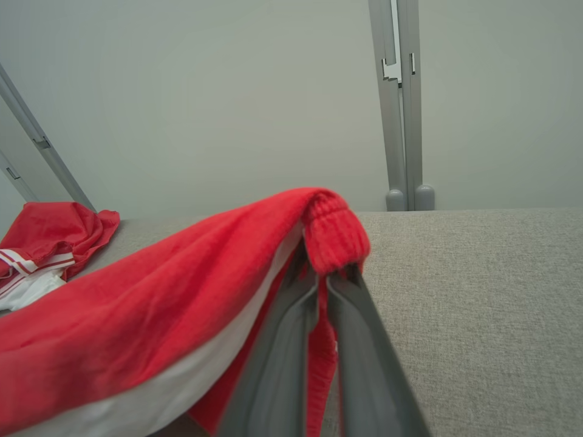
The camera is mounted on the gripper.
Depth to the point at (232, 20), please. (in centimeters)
Close to 51.9cm.

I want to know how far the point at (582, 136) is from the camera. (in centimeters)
The point at (582, 136) sits about 44.6cm away.

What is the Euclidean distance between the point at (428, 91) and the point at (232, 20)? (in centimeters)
Estimated: 35.9cm.

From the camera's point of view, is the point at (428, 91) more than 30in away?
No

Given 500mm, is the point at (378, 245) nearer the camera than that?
Yes

